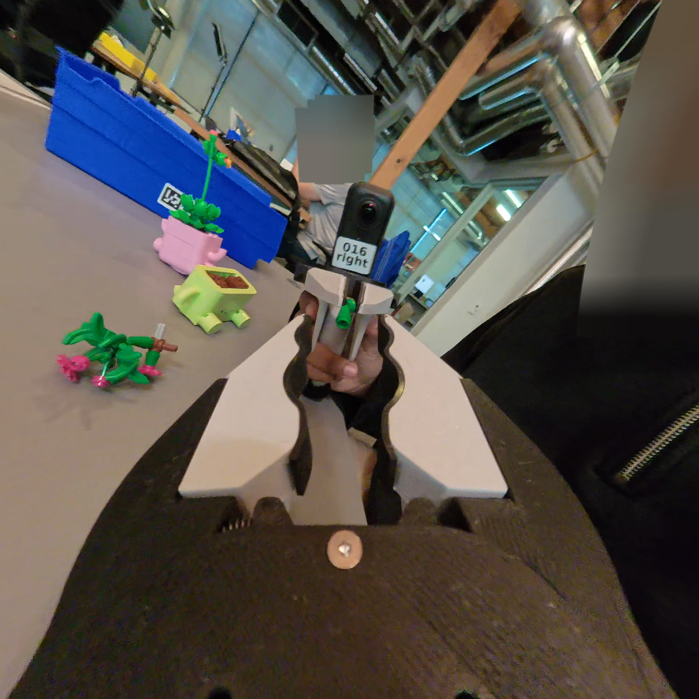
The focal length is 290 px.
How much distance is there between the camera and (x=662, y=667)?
13.8cm

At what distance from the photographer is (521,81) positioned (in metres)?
2.227

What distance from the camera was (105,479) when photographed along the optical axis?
128 mm

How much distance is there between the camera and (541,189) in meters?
2.834

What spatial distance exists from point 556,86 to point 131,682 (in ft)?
10.451

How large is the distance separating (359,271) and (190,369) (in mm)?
181

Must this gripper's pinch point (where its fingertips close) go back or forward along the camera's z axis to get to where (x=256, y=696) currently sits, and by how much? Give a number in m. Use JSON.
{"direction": "back", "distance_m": 0.116}

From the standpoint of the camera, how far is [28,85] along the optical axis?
1.380 m

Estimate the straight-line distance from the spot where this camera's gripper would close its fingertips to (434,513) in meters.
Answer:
0.107

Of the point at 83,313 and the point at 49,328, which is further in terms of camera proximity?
the point at 83,313

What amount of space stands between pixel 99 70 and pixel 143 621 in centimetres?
63.0

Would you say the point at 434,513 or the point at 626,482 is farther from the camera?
the point at 626,482

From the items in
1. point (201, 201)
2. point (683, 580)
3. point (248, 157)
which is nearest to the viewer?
point (683, 580)

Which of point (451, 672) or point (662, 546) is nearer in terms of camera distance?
point (451, 672)

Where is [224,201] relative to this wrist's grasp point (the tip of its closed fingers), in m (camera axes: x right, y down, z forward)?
(-0.180, -0.198, 0.268)

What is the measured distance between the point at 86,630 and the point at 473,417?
0.086 m

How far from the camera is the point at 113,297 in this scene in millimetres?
222

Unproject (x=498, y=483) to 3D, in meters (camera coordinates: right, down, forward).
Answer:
(0.033, 0.030, 0.065)

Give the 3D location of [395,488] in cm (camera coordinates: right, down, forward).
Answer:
(1.2, 3.6, 7.7)

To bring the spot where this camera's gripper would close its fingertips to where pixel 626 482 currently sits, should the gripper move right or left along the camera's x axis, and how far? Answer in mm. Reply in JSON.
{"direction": "right", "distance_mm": 177}

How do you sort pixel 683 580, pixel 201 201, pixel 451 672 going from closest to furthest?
pixel 451 672 < pixel 683 580 < pixel 201 201

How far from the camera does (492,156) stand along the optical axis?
380.9 cm

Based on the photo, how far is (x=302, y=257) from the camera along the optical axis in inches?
74.88

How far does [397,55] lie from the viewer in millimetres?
3608

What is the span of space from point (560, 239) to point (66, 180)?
3.678m

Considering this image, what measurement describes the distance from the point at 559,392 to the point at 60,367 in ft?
1.097

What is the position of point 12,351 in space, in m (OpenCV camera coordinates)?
(-0.166, 0.001, 0.145)
